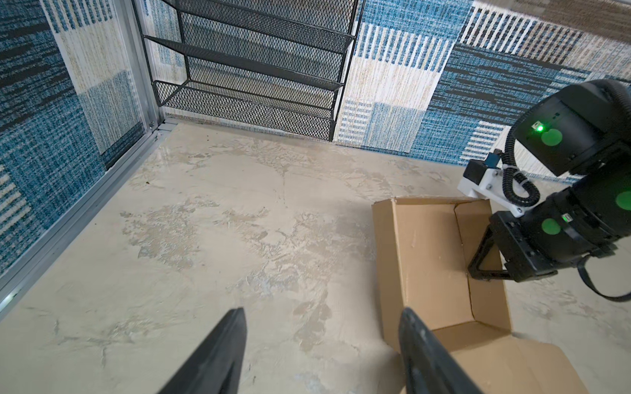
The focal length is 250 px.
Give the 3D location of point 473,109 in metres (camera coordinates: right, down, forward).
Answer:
(0.380, -0.199, 0.591)

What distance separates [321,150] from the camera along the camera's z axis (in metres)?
0.59

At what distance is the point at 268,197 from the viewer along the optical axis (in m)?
0.46

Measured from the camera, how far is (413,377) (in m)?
0.09

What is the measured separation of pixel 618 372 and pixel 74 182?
2.749ft

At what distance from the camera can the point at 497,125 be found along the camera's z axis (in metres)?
0.61

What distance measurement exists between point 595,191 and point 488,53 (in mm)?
422

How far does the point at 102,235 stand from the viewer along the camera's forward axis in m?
0.35

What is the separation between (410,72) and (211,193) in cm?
47.4

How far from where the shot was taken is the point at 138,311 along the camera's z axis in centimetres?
29.8

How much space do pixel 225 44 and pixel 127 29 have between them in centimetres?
17.8

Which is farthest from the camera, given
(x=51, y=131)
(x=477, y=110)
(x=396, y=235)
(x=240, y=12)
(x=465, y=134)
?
(x=465, y=134)

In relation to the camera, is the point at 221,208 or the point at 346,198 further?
the point at 346,198

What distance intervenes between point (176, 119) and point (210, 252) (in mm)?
378

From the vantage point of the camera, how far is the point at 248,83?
53.9 cm

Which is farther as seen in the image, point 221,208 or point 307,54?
point 307,54

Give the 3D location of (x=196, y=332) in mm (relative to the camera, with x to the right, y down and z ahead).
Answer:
(-132, 139, 293)

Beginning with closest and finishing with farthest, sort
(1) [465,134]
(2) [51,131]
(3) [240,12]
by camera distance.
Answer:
(2) [51,131] → (3) [240,12] → (1) [465,134]

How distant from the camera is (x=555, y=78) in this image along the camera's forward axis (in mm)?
543

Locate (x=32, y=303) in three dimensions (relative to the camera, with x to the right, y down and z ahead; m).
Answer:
(-0.306, 0.107, 0.286)

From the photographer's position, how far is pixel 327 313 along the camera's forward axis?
330 mm

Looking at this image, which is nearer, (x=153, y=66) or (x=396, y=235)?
(x=396, y=235)

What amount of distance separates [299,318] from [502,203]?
0.28 metres
